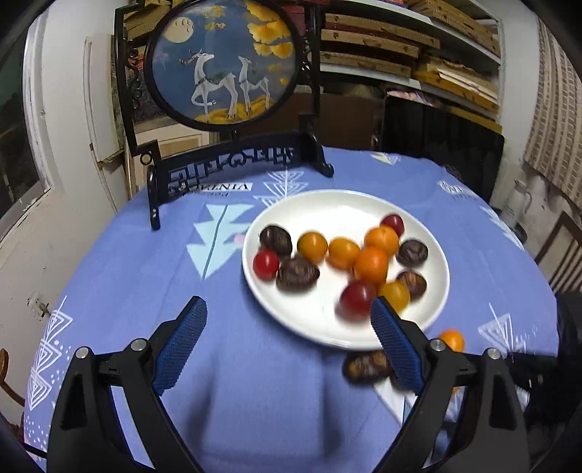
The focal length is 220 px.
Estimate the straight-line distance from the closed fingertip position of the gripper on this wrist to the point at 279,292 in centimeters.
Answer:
10.3

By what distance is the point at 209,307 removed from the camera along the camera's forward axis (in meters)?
0.226

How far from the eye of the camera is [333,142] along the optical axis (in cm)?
111.1

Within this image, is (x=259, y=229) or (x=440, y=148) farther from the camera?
(x=440, y=148)

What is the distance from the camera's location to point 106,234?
316mm

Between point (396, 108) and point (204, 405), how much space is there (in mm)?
1260

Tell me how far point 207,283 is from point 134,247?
0.159m

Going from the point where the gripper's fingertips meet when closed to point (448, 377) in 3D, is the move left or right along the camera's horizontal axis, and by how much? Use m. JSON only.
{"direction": "right", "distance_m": 0.053}

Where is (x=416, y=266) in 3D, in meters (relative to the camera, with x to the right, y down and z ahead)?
(0.167, 0.035, 0.255)

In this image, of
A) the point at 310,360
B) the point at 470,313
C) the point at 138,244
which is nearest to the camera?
the point at 310,360

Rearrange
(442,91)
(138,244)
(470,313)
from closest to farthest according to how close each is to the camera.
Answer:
(470,313) → (138,244) → (442,91)

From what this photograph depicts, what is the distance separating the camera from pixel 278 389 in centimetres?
16.2

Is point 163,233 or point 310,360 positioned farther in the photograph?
point 163,233

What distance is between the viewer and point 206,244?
304 millimetres

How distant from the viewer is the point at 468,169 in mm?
1006

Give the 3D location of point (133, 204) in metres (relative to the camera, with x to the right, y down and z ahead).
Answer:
(-0.330, -0.075, 0.393)

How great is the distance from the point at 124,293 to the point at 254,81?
1.354 feet

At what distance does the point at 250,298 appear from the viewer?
237mm

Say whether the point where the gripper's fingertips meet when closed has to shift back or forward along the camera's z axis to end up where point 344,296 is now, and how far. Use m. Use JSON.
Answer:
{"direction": "forward", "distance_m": 0.068}

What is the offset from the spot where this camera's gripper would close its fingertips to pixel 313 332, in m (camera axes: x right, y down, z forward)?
(0.022, 0.042, 0.043)

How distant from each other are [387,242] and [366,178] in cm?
27.3

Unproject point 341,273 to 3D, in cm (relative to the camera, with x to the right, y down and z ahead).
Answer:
(6.4, 4.1, 25.7)

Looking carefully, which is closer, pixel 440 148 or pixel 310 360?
pixel 310 360

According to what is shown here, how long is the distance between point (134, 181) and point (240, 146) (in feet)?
3.769

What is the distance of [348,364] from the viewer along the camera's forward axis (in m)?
0.167

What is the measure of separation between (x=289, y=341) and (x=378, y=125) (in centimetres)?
120.0

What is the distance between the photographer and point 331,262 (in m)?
0.259
